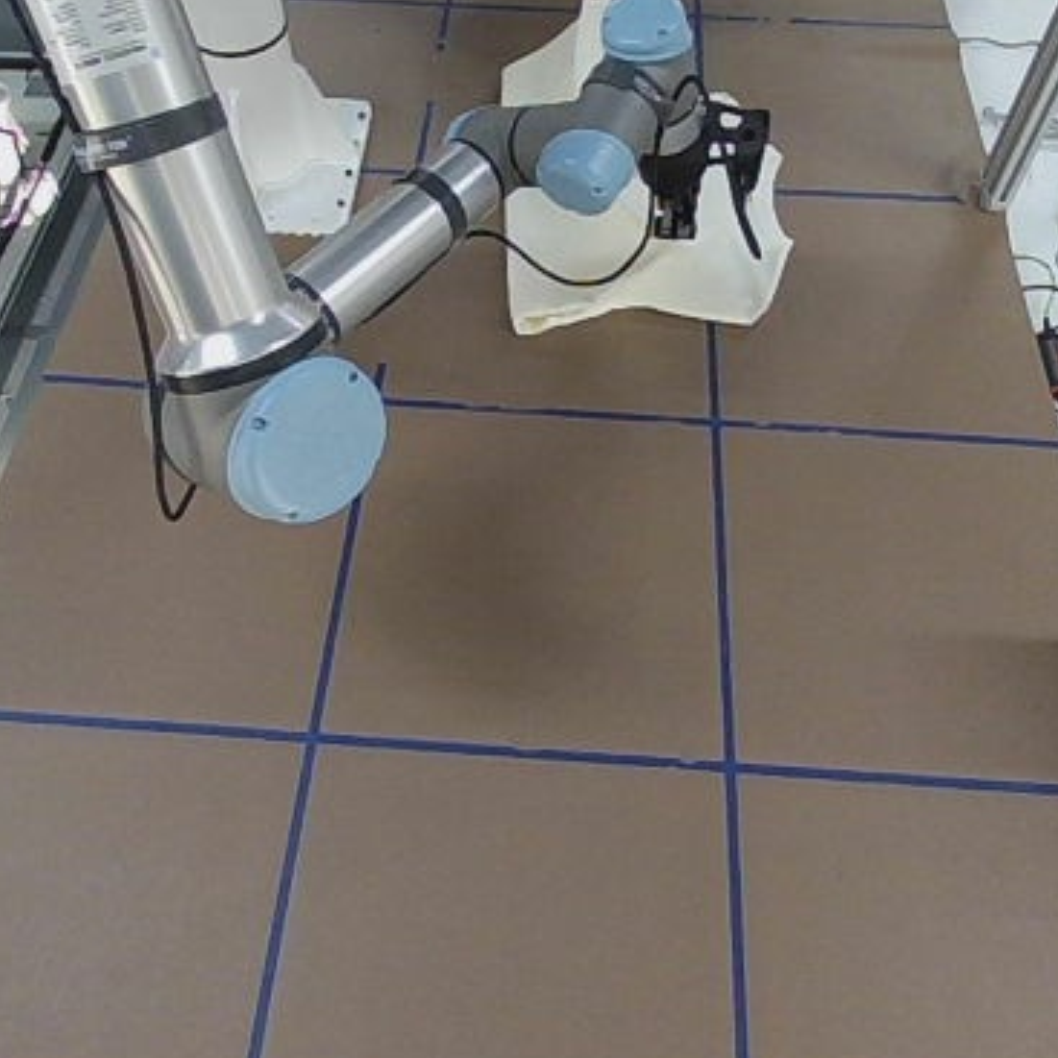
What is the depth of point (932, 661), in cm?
106.6
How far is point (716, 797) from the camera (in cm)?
98.6
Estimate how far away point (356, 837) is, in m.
0.97
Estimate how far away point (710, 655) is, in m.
1.06
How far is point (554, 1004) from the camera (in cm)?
89.0
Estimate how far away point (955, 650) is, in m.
1.07
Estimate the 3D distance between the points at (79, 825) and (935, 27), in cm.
161.7
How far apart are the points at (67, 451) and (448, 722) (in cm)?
54.2
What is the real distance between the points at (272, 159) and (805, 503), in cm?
81.4
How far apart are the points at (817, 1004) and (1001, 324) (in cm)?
82.6
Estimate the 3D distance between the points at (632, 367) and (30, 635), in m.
0.72
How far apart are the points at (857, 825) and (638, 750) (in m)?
0.21
